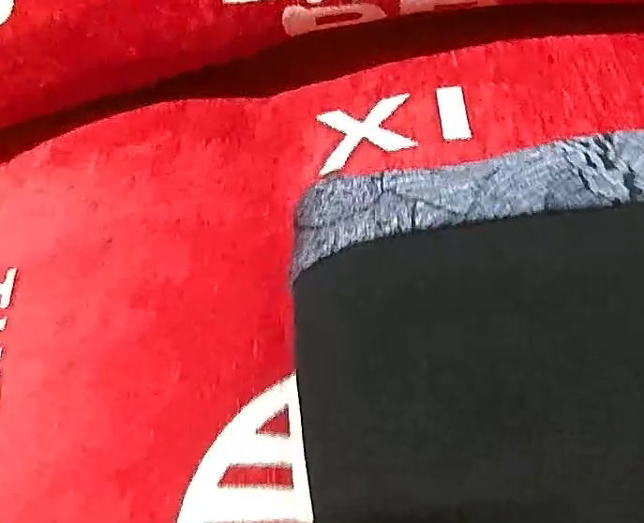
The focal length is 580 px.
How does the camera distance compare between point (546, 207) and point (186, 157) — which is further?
point (186, 157)

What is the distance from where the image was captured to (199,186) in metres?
0.367

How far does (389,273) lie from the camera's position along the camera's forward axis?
0.689ft

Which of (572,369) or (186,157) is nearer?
(572,369)

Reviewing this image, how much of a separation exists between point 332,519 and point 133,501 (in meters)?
0.132

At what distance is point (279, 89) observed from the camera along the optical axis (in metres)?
0.405

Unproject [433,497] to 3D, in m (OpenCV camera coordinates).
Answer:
(0.036, 0.077, 0.176)

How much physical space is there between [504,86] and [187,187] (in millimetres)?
209

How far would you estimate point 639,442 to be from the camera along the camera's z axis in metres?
0.166

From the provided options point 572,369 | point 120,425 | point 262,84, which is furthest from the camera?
point 262,84

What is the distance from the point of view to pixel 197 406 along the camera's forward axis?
0.290 meters

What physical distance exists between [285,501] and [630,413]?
174 mm

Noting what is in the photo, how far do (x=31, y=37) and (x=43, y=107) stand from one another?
62 millimetres

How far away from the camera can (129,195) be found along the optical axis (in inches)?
14.43

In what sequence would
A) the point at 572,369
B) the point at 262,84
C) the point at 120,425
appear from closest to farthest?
the point at 572,369 → the point at 120,425 → the point at 262,84

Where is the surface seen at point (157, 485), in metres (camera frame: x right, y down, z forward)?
(-0.086, 0.107, 0.269)

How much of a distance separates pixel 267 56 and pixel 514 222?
10.22 inches

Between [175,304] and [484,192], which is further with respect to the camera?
[175,304]

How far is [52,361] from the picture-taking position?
1.022 feet

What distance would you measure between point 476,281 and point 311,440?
0.083m

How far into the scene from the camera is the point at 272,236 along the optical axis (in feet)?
1.154

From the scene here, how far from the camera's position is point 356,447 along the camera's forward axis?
0.623 ft

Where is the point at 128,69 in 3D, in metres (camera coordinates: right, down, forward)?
(-0.133, -0.134, 0.366)
